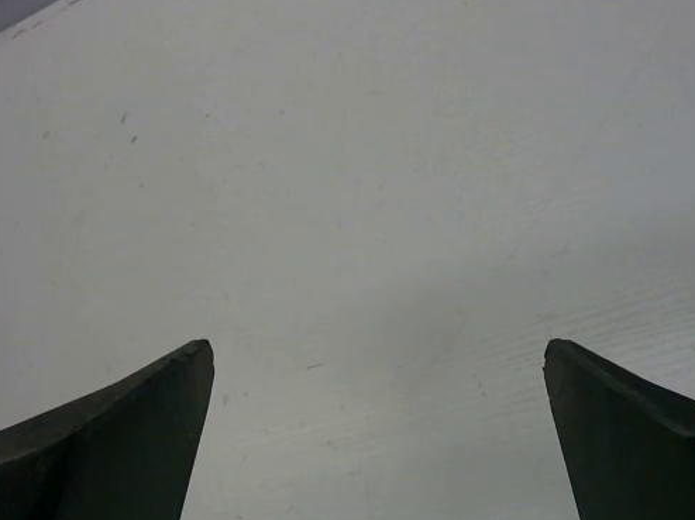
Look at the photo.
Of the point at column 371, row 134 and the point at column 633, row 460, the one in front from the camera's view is the point at column 633, row 460.
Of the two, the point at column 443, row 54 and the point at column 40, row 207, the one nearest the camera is the point at column 443, row 54.
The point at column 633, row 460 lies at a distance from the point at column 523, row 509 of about 17.5 centimetres.
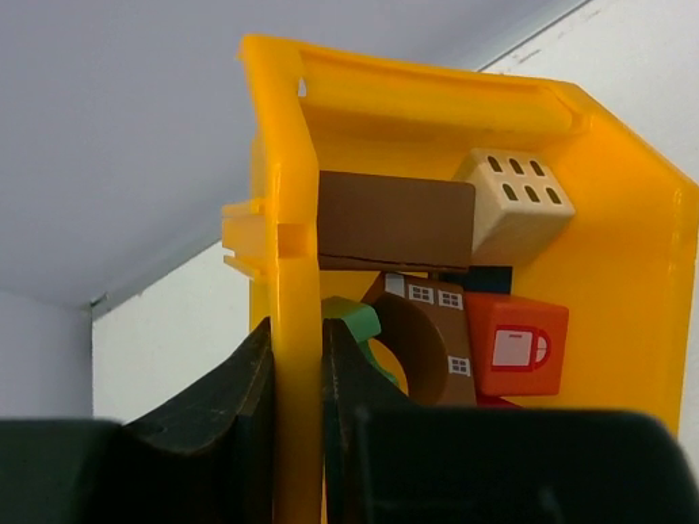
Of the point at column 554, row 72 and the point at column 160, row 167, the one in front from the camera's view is the point at column 554, row 72.
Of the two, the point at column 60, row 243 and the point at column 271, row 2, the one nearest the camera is the point at column 271, row 2.
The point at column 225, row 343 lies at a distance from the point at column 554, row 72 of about 37.9 centimetres.
